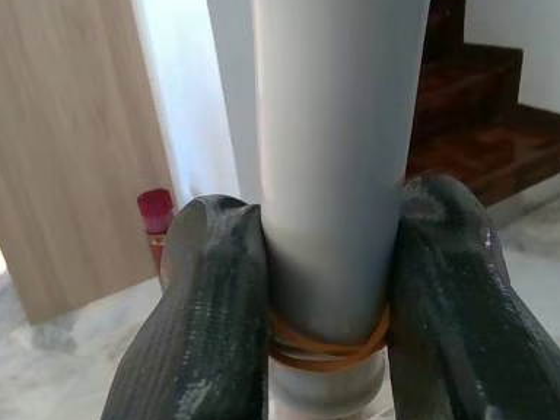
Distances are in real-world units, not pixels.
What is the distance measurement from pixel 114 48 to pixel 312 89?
4.355ft

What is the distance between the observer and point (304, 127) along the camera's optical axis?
0.072m

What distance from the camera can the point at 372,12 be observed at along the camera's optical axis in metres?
0.065

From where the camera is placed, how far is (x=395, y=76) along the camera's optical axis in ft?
0.229

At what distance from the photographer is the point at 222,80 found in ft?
3.355

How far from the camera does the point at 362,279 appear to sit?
0.084 m

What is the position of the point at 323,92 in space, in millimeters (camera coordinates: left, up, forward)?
(-5, 14, 69)

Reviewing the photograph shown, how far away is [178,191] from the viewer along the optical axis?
4.706 ft

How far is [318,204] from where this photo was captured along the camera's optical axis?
7.7cm

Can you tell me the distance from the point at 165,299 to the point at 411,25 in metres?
0.044

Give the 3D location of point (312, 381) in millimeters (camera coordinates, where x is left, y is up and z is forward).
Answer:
(-5, -27, 95)

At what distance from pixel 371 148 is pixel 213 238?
25 mm

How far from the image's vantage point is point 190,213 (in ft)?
0.315

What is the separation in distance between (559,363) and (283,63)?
0.045 m

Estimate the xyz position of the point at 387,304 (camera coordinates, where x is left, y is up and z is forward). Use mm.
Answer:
(-16, -14, 90)

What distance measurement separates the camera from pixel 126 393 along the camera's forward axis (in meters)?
0.063

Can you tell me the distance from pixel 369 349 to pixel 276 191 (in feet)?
0.096
